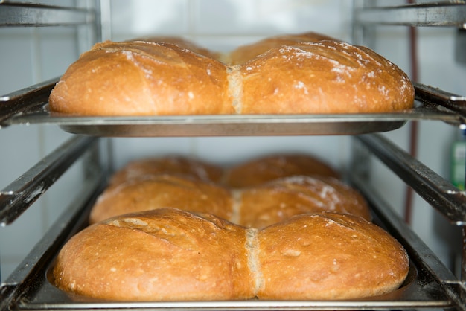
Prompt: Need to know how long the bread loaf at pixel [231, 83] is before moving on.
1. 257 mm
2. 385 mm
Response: 2.

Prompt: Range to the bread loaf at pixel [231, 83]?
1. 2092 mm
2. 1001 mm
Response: 2.

